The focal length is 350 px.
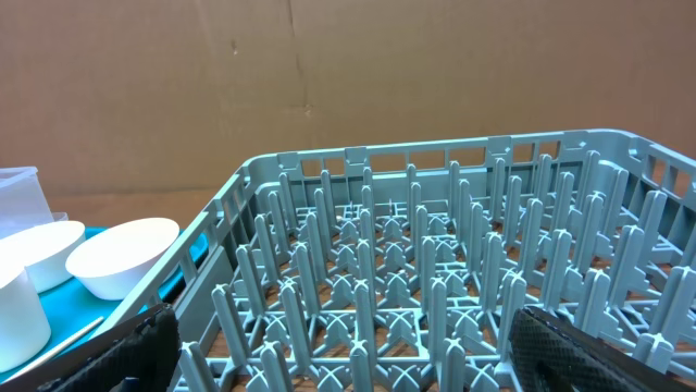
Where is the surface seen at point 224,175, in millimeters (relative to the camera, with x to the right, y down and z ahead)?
(-226, -35, 663)

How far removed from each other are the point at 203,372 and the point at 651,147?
0.48 m

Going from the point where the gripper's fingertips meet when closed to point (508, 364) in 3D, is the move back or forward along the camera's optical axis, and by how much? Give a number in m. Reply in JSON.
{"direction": "forward", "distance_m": 0.165}

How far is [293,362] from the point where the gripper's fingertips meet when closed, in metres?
0.22

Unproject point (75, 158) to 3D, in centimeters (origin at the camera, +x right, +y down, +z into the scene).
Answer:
(-53.1, -7.1, 68.9)

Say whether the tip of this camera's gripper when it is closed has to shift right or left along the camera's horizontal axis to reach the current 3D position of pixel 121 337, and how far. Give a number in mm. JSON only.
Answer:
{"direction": "left", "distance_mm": 46}

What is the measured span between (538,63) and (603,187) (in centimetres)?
20.3

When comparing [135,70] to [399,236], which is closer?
[399,236]

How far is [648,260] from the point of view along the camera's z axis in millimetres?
337

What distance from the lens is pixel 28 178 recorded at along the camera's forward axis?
0.54 meters

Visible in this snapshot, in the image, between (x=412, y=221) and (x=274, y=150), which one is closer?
(x=412, y=221)

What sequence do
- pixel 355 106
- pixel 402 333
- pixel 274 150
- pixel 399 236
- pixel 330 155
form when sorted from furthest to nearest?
pixel 274 150
pixel 355 106
pixel 330 155
pixel 399 236
pixel 402 333

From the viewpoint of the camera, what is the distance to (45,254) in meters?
0.41

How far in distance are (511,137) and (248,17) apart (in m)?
0.42

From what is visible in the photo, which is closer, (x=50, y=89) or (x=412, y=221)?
(x=412, y=221)

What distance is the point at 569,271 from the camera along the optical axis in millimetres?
319

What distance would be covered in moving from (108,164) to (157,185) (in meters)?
0.10

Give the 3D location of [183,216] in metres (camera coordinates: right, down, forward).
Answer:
(-0.268, 0.036, 0.584)

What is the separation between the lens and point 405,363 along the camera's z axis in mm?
274

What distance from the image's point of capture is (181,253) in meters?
0.30

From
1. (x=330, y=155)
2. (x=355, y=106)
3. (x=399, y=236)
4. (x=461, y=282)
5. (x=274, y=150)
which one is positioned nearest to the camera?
(x=461, y=282)

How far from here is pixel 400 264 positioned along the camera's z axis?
1.265 feet

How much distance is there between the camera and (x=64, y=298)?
0.41m

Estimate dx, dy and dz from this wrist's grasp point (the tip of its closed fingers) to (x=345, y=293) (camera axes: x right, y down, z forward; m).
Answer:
(0.001, 0.062, 0.252)

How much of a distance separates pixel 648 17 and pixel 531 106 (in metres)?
0.18

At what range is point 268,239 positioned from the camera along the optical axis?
0.36 m

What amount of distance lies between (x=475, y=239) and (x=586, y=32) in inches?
14.99
